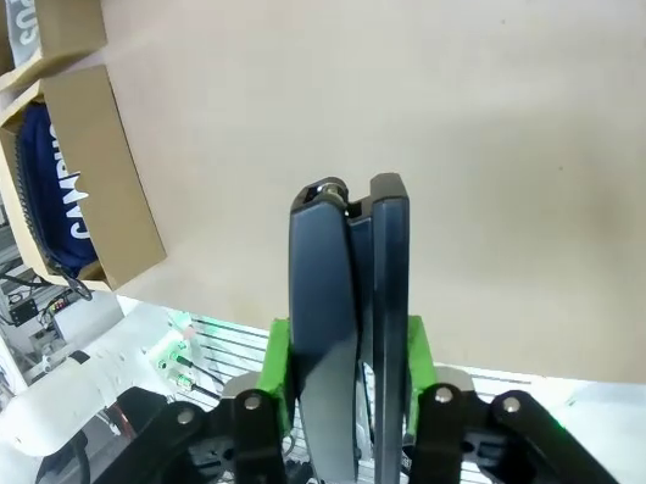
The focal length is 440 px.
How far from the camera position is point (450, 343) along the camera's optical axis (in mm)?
356

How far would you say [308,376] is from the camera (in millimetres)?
129

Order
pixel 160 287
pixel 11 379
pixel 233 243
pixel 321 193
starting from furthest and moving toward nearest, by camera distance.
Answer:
pixel 11 379
pixel 160 287
pixel 233 243
pixel 321 193

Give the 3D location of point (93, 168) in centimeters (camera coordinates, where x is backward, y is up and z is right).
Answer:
(-41.6, 7.7, -24.4)

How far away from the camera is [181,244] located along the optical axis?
0.477 metres

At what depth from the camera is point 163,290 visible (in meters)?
0.536

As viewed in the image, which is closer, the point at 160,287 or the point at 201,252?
the point at 201,252

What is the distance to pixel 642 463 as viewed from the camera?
33.1 cm

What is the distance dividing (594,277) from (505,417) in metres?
0.232

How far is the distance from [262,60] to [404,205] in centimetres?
26.7

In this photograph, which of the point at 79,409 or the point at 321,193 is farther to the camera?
the point at 79,409

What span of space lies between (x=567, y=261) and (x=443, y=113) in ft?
0.451

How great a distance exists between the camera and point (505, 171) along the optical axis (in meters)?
0.277

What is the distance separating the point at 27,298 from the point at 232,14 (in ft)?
7.239

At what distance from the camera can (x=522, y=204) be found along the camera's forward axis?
0.918ft

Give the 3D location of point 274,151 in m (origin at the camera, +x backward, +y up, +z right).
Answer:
(-0.363, 0.076, -0.041)

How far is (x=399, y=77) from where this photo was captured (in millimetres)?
286

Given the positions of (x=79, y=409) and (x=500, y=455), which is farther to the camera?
(x=79, y=409)

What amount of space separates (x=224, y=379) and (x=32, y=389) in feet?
1.191

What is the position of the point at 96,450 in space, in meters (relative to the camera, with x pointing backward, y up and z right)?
(-3.451, -1.993, -2.147)

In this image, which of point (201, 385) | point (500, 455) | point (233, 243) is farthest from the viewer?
point (201, 385)

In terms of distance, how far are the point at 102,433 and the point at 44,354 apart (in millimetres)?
2034

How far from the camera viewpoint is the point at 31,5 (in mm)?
341
